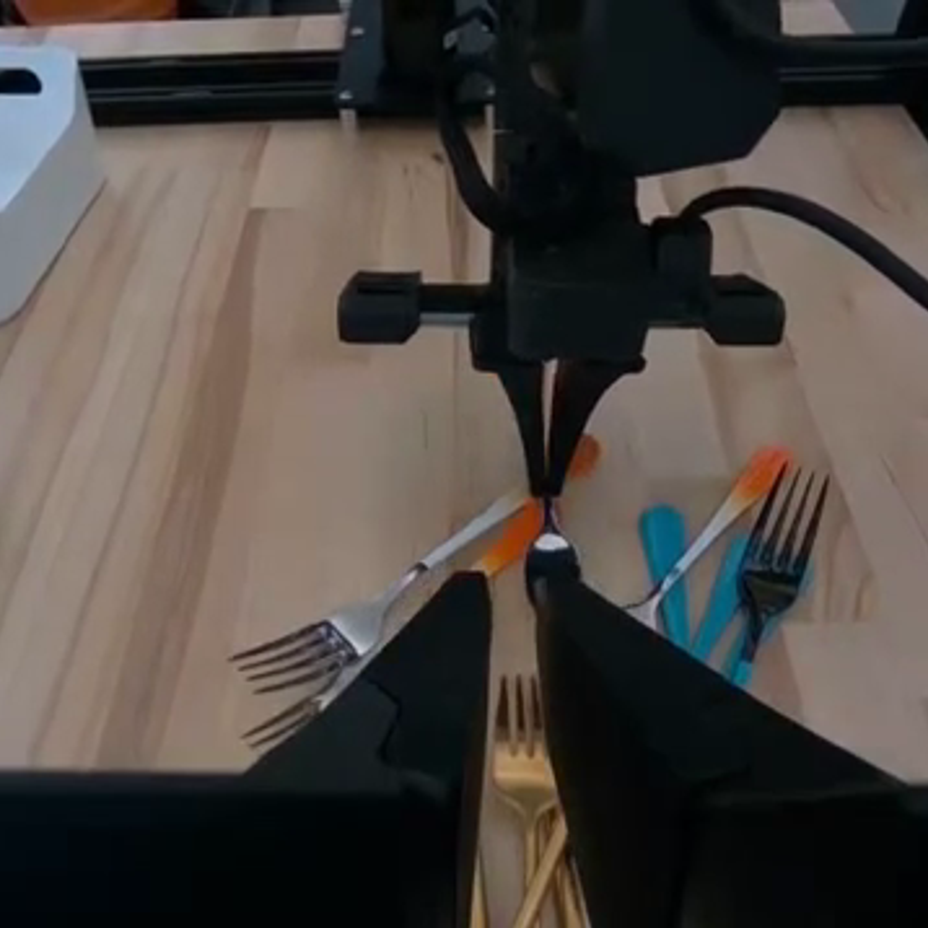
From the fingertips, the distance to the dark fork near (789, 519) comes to 0.313 m.
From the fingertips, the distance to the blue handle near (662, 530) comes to 0.286 m.
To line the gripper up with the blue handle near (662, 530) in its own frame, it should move 0.087 m to the right and 0.098 m down.
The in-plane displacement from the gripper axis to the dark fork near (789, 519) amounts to 0.147 m to the right and 0.095 m down.
